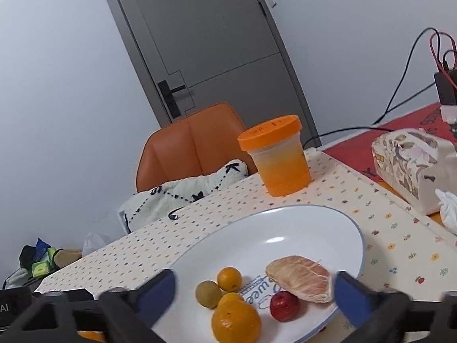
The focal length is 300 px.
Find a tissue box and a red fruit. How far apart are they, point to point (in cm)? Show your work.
Tissue box: at (418, 163), depth ≈ 26.4 cm
Red fruit: at (283, 305), depth ≈ 21.9 cm
Gap across the image ≈ 18.5 cm
Depth gap = 26.4 − 21.9 = 4.5 cm
Straight-line distance = √(gap across the image² + depth gap²) = √(18.5² + 4.5²) = 19.0 cm
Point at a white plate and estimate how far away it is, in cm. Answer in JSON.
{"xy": [321, 233], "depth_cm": 28.5}
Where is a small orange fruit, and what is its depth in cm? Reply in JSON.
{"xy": [235, 320], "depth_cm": 20.7}
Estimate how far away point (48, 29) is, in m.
1.296
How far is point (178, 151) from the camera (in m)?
1.028
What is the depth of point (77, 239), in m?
1.736
